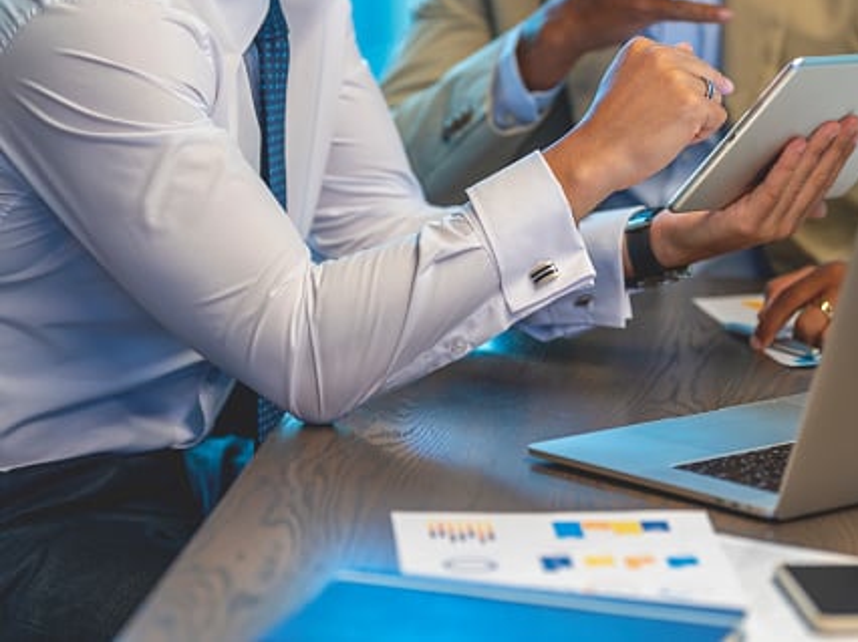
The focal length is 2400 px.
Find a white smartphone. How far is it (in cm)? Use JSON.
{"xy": [850, 598], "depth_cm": 138.3}
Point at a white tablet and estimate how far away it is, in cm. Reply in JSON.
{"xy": [814, 107], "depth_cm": 189.4}
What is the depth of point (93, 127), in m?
1.729
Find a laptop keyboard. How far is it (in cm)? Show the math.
Pixel: (748, 467)
Opposite edges: (677, 467), (786, 465)
Apparent span = sqrt((786 - 677)**2 + (467 - 465)**2) = 109 px
True span ~ 7.3 cm
Depth = focal length * true span / apparent span = 2400 * 7.3 / 109 = 160.7 cm
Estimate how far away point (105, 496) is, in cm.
187.1
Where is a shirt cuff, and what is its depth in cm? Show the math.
Pixel: (530, 236)
Opposite edges: (510, 166), (552, 300)
Apparent span = sqrt((552 - 510)**2 + (300 - 166)**2) = 140 px
True span ~ 10.5 cm
Depth = focal length * true span / apparent span = 2400 * 10.5 / 140 = 180.0 cm
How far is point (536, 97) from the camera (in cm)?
258.4
